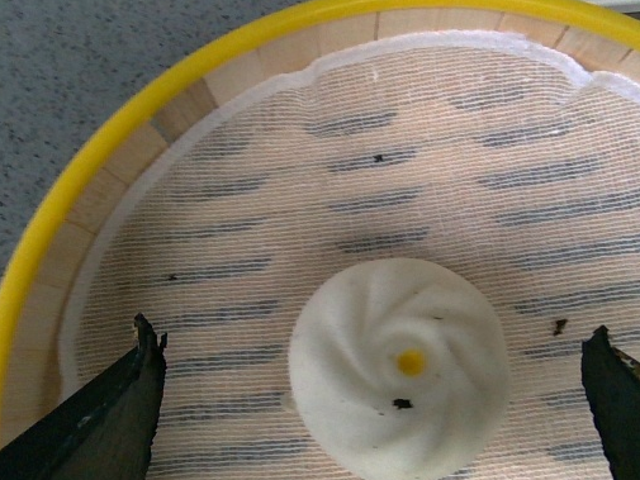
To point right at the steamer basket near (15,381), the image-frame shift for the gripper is down.
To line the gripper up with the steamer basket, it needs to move 0.081 m left.
